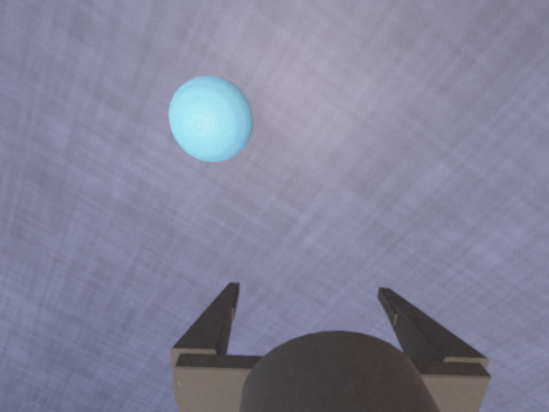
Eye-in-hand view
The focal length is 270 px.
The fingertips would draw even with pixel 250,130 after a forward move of 0.5 inches.
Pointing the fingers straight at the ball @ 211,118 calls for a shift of 1.7 inches left and 3.3 inches up.
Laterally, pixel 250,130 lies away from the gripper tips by 1.2 inches left.
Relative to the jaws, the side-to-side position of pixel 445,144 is 2.9 inches right.
